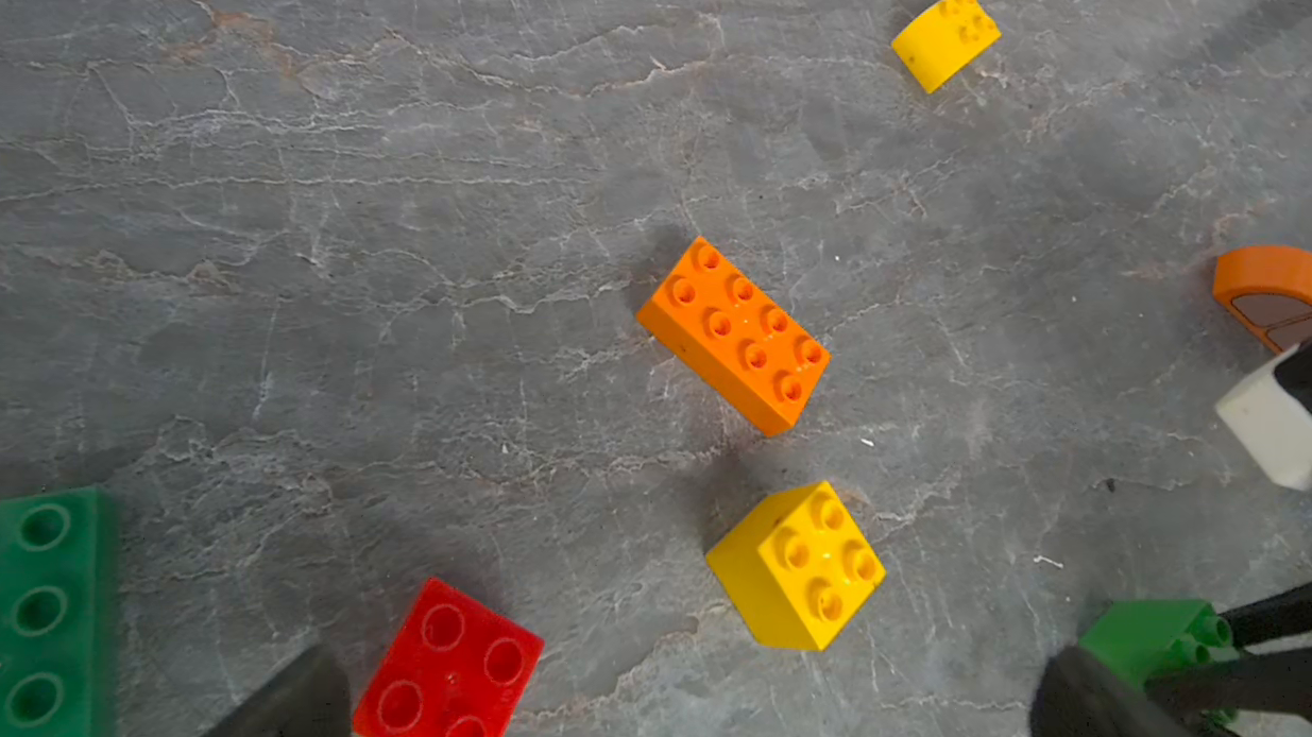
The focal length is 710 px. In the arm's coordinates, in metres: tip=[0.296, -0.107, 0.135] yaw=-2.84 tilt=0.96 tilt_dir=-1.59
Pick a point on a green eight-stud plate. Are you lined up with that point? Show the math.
Green eight-stud plate: at (0, 670)
Spot straight below the gripper: (545, 644)
Gap right in the image ≈ -0.108 m
Gap up in the image ≈ -0.003 m
Image right, in the arm's axes = (cos(yaw), sin(yaw)) = (cos(-2.84), sin(-2.84)) = (-0.955, -0.297)
Image up, in the arm's axes = (-sin(yaw), cos(yaw)) = (0.297, -0.955)
Move = gap right × image right + gap up × image up = -0.108 × (-0.955, -0.297) + (-0.003) × (0.297, -0.955) = (0.102, 0.035) m
New position = tip + move = (0.296, -0.107) + (0.102, 0.035) = (0.398, -0.072) m
Length of the move = √(0.102² + 0.035²) = 0.108 m
Lined up (within 0.02 m)? 0.108 ≥ 0.02, so no
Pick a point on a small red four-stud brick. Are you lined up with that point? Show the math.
Small red four-stud brick: at (452, 681)
Spot straight below the gripper: (545, 644)
Gap right in the image ≈ -0.021 m
Gap up in the image ≈ -0.007 m
Image right, in the arm's axes = (cos(yaw), sin(yaw)) = (cos(-2.84), sin(-2.84)) = (-0.955, -0.297)
Image up, in the arm's axes = (-sin(yaw), cos(yaw)) = (0.297, -0.955)
Move = gap right × image right + gap up × image up = -0.021 × (-0.955, -0.297) + (-0.007) × (0.297, -0.955) = (0.018, 0.013) m
New position = tip + move = (0.296, -0.107) + (0.018, 0.013) = (0.314, -0.094) m
Length of the move = √(0.018² + 0.013²) = 0.022 m
Lined up (within 0.02 m)? 0.022 ≥ 0.02, so no
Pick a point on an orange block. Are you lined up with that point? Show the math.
Orange block: at (733, 336)
Spot straight below the gripper: (545, 644)
Gap right in the image ≈ 0.061 m
Gap up in the image ≈ 0.086 m
Image right, in the arm's axes = (cos(yaw), sin(yaw)) = (cos(-2.84), sin(-2.84)) = (-0.955, -0.297)
Image up, in the arm's axes = (-sin(yaw), cos(yaw)) = (0.297, -0.955)
Move = gap right × image right + gap up × image up = 0.061 × (-0.955, -0.297) + 0.086 × (0.297, -0.955) = (-0.033, -0.100) m
New position = tip + move = (0.296, -0.107) + (-0.033, -0.100) = (0.263, -0.207) m
Length of the move = √((-0.033)² + (-0.100)²) = 0.105 m
Lined up (within 0.02 m)? 0.105 ≥ 0.02, so no
